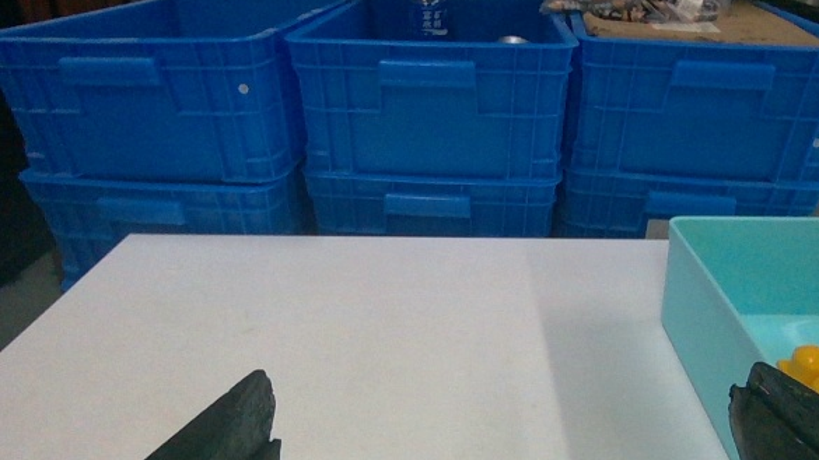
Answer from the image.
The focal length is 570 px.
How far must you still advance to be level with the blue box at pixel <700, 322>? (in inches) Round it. 10 in.
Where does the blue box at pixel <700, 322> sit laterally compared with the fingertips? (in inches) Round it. Right 7 in.
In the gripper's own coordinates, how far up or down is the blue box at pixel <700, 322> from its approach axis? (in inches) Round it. Down 7 in.
